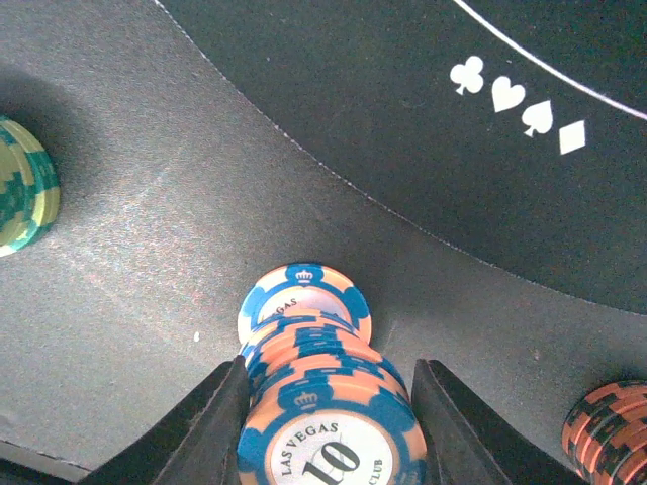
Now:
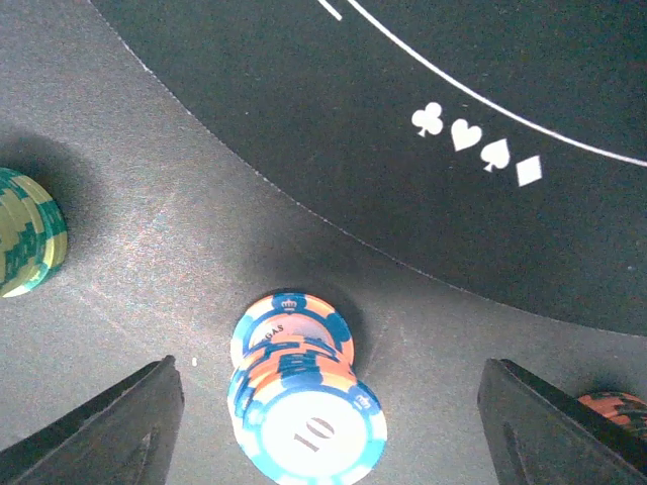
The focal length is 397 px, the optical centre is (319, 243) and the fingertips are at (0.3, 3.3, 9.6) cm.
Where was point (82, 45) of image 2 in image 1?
out of view
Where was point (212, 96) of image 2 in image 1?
[230, 37]
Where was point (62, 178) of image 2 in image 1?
[55, 126]
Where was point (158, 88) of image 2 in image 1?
[169, 26]
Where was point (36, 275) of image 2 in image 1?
[24, 234]
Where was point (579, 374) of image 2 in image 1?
[608, 361]
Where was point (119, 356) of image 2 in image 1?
[114, 328]
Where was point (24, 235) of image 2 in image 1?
[11, 186]
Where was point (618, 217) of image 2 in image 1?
out of view
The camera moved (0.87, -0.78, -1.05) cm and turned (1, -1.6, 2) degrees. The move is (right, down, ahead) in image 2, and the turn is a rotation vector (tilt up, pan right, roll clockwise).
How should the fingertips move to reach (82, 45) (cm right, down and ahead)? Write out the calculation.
Match in image 1: out of view, so can't triangulate
Depth ≈ 10.9 cm
Right of the camera = (x - centre x) * depth / focal length = (82 - 319) * 10.9 / 397 = -6.5 cm
Down from the camera = (y - centre y) * depth / focal length = (45 - 243) * 10.9 / 397 = -5.4 cm
From the fingertips = (right, down, depth) - fingertips = (-6.5, -5.4, 10.9) - (0.3, 3.3, 9.6) = (-6.8, -8.7, 1.3) cm
If I closed now, would that point be between the fingertips? no
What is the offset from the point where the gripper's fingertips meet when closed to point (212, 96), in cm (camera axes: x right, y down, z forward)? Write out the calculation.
Match in image 1: (230, 37)
Lens distortion: small
With the camera's turn undone = (230, 37) rotated by (-1, 1.6, -2) degrees = (235, 50)
Disparity in y = 50 - 96 = -46 px
Pixels from centre = 50 - 243 = -193 px
Depth = (focal length * move down - pixels from centre * move ahead) / disparity = (397 * (-0.78) - (-193) * (-1.05)) / (-46) = (-309.66 - 202.65) / (-46) = -512.31 / (-46) = 11.1 cm
Right of the camera = (x - centre x) * depth / focal length = (212 - 319) * 11.1 / 397 = -3.0 cm
Down from the camera = (y - centre y) * depth / focal length = (96 - 243) * 11.1 / 397 = -4.1 cm
From the fingertips = (right, down, depth) - fingertips = (-3.0, -4.1, 11.1) - (0.3, 3.3, 9.6) = (-3.3, -7.4, 1.5) cm
If I closed now, would that point be between the fingertips? no
